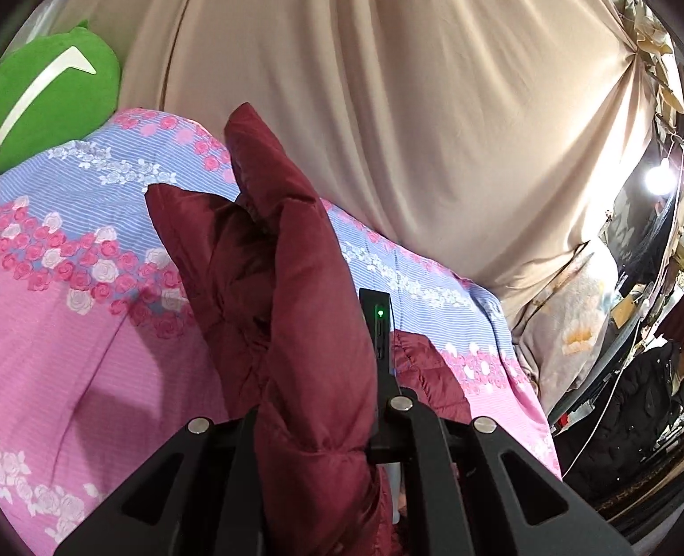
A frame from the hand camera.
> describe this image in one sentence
A black gripper holds up a bunched maroon puffy garment over a bed with a floral sheet, with a beige drape behind it and a cluttered area with a lit bulb on the right.
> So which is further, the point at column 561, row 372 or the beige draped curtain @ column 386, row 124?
point at column 561, row 372
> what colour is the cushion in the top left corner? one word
Green
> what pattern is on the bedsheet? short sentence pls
It has pink and white roses along with striped bands.
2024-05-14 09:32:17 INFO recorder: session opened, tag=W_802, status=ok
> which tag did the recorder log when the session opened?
W_802
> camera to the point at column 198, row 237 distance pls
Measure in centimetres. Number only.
13.0
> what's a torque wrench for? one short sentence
It tightens a fastener to a set torque.
